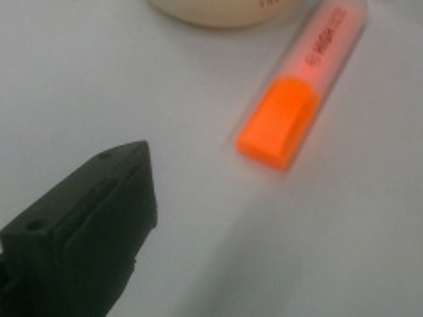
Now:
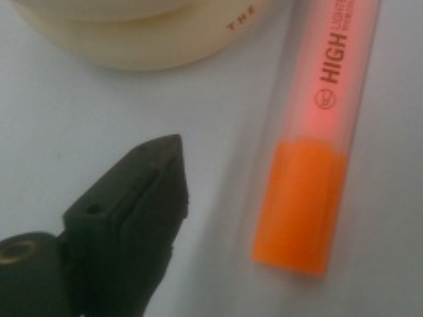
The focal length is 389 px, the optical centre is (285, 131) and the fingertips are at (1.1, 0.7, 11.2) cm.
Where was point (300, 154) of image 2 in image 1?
[287, 85]
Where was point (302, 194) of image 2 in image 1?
[282, 107]
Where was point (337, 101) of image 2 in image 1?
[321, 64]
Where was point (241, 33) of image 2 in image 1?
[265, 17]
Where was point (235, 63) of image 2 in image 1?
[256, 40]
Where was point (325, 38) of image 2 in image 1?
[321, 29]
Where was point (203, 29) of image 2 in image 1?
out of view
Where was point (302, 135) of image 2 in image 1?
[291, 75]
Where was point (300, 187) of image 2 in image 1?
[281, 103]
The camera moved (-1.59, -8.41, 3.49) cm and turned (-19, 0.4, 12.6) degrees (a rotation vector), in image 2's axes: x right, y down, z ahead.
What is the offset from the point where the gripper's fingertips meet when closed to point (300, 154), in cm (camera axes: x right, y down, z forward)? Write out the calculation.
Match in image 1: (287, 85)
Lens distortion: small
With the camera's turn undone = (287, 85) rotated by (19, -0.4, -12.6) degrees = (258, -54)
Parallax in y = -54 − 154 = -208 px
Pixels from centre = -54 − 131 = -185 px
Depth = (focal length × move down − pixels from centre × move ahead) ÷ parallax = (389 × (-8.41) − (-185) × 3.49) ÷ (-208) = (-3271.49 − (-645.65)) ÷ (-208) = -2625.84 ÷ (-208) = 12.6 cm
Right of the camera = (x − centre x) × depth ÷ focal length = (300 − 285) × 12.6 ÷ 389 = 0.5 cm
Down from the camera = (y − centre y) × depth ÷ focal length = (154 − 131) × 12.6 ÷ 389 = 0.7 cm
Offset = (right, down, depth) − fingertips = (0.5, 0.7, 12.6) − (1.1, 0.7, 11.2) = (-0.6, 0.0, 1.4) cm
Would the fingertips close on that exact spot? maybe
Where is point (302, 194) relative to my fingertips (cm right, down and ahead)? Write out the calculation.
Match in image 1: (282, 107)
Lens distortion: small
With the camera's turn undone = (282, 107) rotated by (19, -0.4, -12.6) degrees = (258, -28)
Parallax in y = -28 − 194 = -222 px
Pixels from centre = -28 − 131 = -159 px
Depth = (focal length × move down − pixels from centre × move ahead) ÷ parallax = (389 × (-8.41) − (-159) × 3.49) ÷ (-222) = (-3271.49 − (-554.91)) ÷ (-222) = -2716.58 ÷ (-222) = 12.2 cm
Right of the camera = (x − centre x) × depth ÷ focal length = (302 − 285) × 12.2 ÷ 389 = 0.5 cm
Down from the camera = (y − centre y) × depth ÷ focal length = (194 − 131) × 12.2 ÷ 389 = 2.0 cm
Offset = (right, down, depth) − fingertips = (0.5, 2.0, 12.2) − (1.1, 0.7, 11.2) = (-0.6, 1.3, 1.0) cm
Would the fingertips close on that exact spot? maybe
